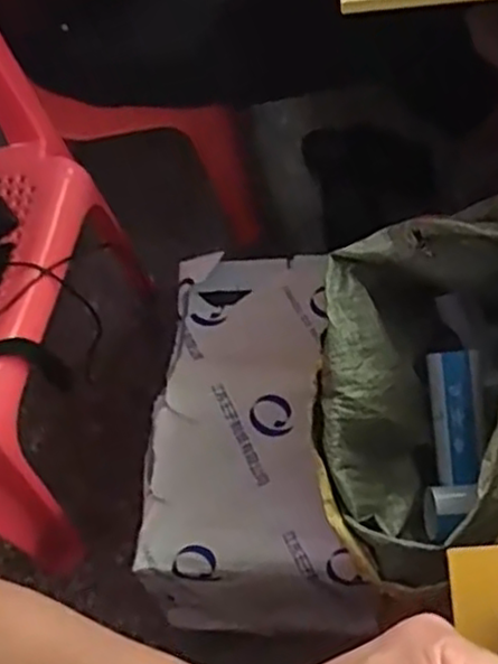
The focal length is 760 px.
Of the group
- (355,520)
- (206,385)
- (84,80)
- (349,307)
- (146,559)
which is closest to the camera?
(355,520)

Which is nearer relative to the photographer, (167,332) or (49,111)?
(49,111)

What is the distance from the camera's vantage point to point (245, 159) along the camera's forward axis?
56.50 inches

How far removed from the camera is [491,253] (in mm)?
684

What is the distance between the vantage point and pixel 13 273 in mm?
886

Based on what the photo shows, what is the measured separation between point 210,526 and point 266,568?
2.98 inches

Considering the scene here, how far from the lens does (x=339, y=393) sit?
66.8cm

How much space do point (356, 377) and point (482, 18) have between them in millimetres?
626

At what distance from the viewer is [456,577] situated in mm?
395

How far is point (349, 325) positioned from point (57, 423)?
587 mm

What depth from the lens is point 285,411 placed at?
83.2 centimetres

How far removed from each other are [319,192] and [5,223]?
75.4 cm

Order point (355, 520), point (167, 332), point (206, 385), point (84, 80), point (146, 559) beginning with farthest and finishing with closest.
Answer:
point (167, 332) → point (84, 80) → point (206, 385) → point (146, 559) → point (355, 520)

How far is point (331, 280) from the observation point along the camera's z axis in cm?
70.3

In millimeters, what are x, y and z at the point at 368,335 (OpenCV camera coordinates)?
(111, 3, 691)

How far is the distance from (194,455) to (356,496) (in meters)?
0.239

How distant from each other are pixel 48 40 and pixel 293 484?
58.9 cm

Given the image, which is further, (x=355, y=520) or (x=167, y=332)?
(x=167, y=332)

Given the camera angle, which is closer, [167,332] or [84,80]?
[84,80]

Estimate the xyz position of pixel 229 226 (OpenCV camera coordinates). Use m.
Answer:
(-0.034, -0.215, 1.573)

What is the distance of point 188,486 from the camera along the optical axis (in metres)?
0.821

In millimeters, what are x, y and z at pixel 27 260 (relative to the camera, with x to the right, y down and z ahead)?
(-245, -81, 907)

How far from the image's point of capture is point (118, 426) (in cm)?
113.4
